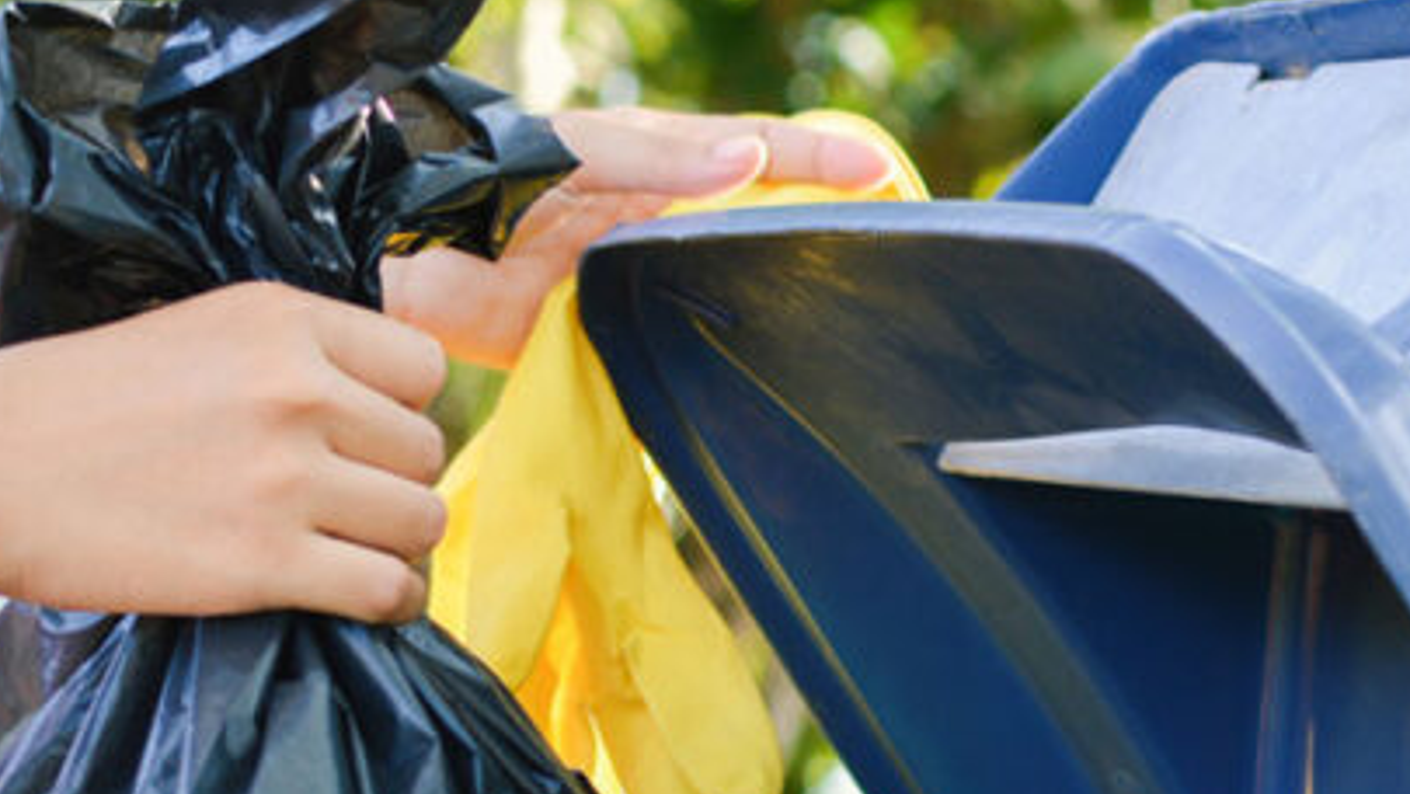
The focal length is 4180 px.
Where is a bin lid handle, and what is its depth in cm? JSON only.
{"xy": [1157, 464], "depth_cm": 94.5}
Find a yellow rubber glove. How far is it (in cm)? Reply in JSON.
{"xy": [614, 586], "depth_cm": 106.7}
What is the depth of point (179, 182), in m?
0.99
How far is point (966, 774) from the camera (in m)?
1.07
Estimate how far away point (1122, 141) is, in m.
1.08
